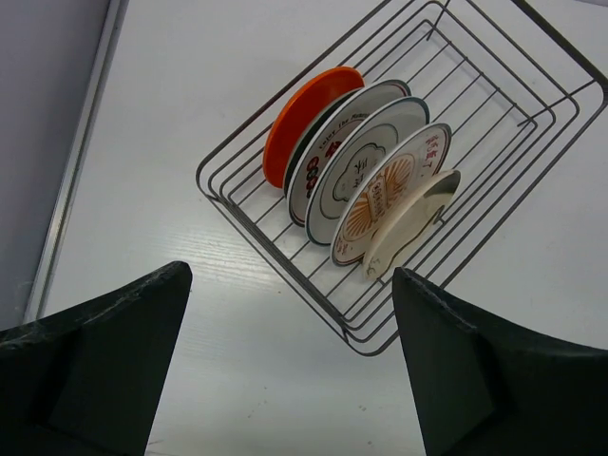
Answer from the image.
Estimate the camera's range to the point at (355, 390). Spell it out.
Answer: Forty-four centimetres.
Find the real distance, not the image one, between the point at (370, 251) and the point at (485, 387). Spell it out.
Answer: Thirty centimetres.
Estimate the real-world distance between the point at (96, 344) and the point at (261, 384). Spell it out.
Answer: Thirty-nine centimetres.
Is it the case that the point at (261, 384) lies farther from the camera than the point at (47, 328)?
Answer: Yes.
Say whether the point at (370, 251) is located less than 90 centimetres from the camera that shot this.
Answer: Yes.
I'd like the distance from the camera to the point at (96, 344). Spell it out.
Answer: Eight centimetres.
